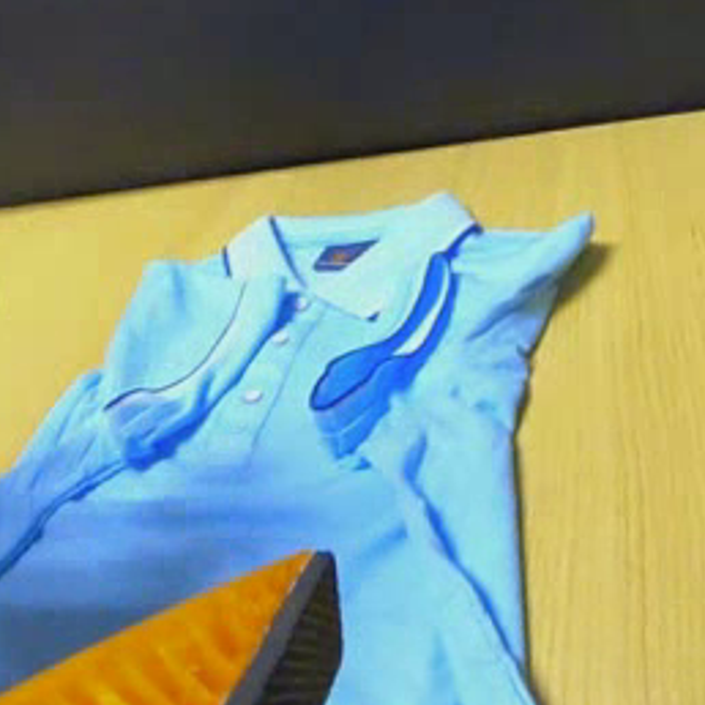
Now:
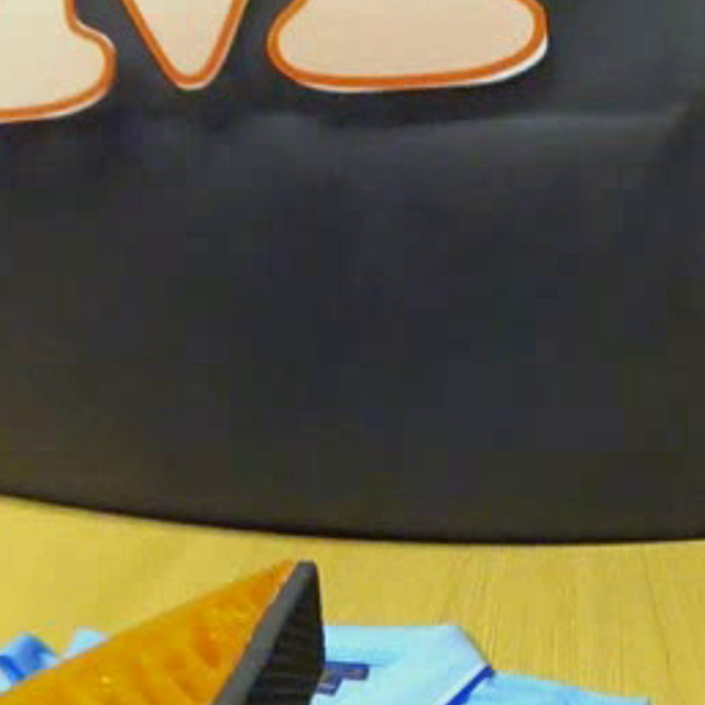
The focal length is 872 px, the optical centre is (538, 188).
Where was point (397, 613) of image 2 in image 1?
[403, 196]
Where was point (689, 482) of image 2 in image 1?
[653, 57]
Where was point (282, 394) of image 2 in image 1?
[301, 24]
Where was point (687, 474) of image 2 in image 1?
[648, 49]
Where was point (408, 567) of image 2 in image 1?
[419, 163]
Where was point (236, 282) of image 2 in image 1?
out of view
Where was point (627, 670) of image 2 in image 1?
[593, 206]
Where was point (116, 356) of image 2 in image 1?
[167, 26]
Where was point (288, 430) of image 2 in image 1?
[311, 54]
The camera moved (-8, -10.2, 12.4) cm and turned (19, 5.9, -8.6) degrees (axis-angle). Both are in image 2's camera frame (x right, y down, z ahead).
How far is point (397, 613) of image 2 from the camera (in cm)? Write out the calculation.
Match in image 1: (403, 196)
Lens distortion: too large to triangulate
Estimated depth ≈ 43.6 cm
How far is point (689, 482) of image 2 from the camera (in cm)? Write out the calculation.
Match in image 1: (653, 57)
Lens distortion: too large to triangulate
Estimated depth ≈ 52.3 cm
